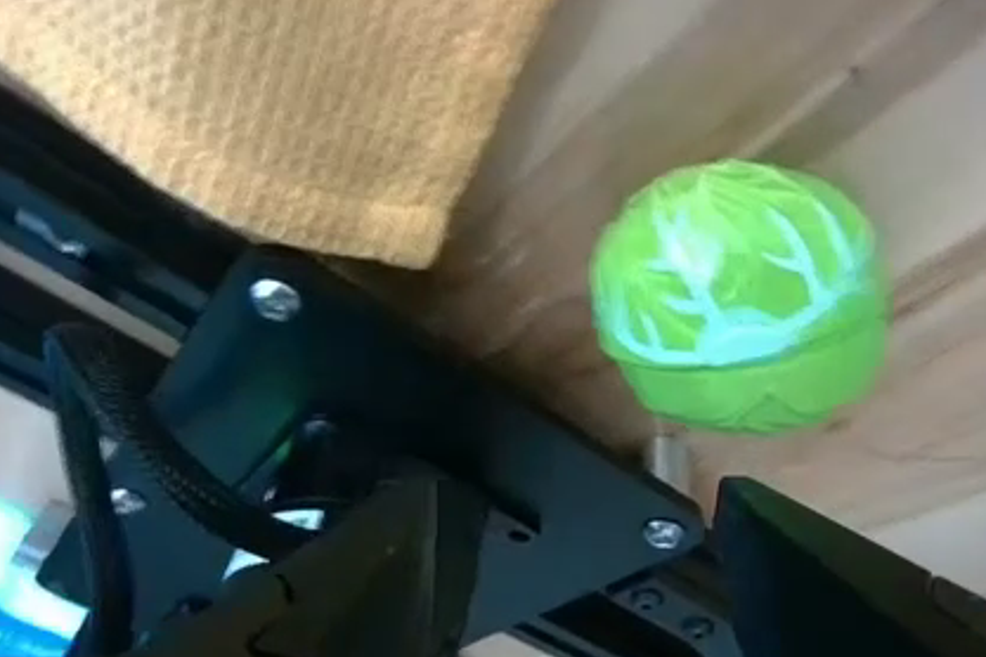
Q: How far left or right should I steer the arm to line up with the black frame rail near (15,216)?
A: Approximately 112 mm to the left.
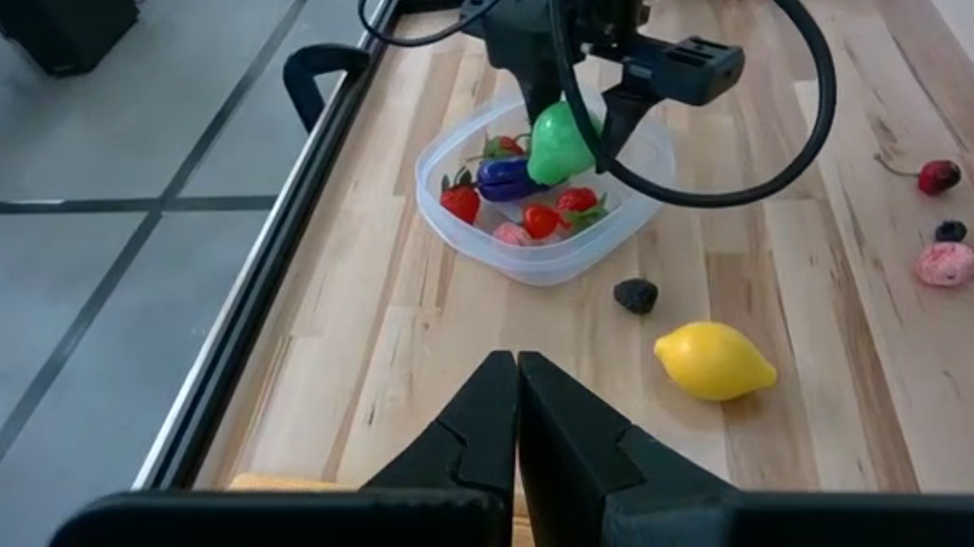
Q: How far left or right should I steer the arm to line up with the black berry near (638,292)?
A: Approximately 97 mm to the right.
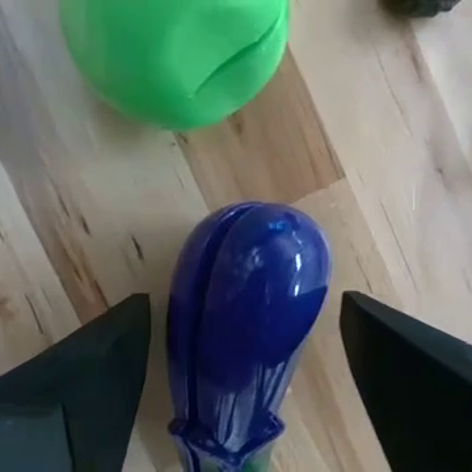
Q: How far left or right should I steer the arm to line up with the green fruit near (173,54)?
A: Approximately 18 mm to the left.
